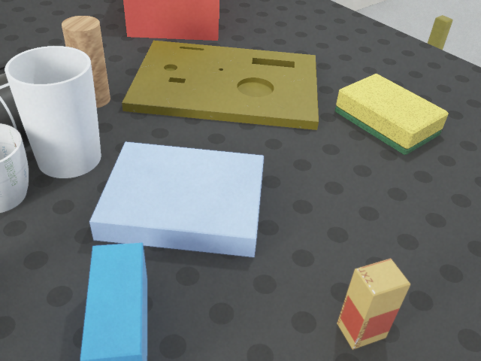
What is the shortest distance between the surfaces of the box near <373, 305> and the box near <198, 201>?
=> around 7.1 cm
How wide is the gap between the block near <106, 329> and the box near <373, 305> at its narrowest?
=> around 11.5 cm
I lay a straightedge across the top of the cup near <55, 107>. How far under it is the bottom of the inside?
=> around 7.8 cm
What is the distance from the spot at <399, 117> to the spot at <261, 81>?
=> around 14.6 cm
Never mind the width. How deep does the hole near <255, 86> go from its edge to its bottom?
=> around 0.5 cm
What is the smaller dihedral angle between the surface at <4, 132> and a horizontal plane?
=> around 90 degrees
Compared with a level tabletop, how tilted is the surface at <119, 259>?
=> around 0 degrees
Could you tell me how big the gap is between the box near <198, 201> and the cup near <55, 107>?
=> around 2.1 cm
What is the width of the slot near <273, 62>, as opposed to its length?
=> around 1.4 cm
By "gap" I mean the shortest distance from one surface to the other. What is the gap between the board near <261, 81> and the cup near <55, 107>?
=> around 5.3 cm
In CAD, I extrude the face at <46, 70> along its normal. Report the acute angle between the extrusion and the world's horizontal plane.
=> around 2 degrees
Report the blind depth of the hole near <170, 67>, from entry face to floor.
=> around 0.4 cm
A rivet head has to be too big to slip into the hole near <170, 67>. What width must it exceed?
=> around 1.4 cm
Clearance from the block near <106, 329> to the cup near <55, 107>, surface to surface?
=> around 10.8 cm
